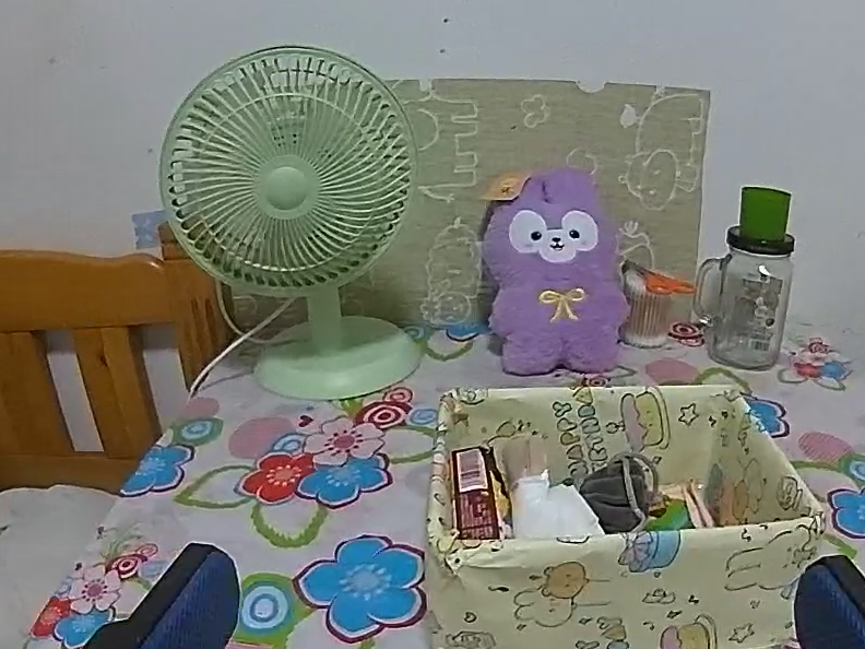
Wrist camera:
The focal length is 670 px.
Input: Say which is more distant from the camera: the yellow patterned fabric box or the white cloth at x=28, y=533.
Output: The white cloth.
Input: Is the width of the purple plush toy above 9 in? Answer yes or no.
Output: No.
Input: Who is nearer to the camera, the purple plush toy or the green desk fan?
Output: The green desk fan.
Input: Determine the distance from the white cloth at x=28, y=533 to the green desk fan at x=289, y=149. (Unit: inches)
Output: 18.0 in.
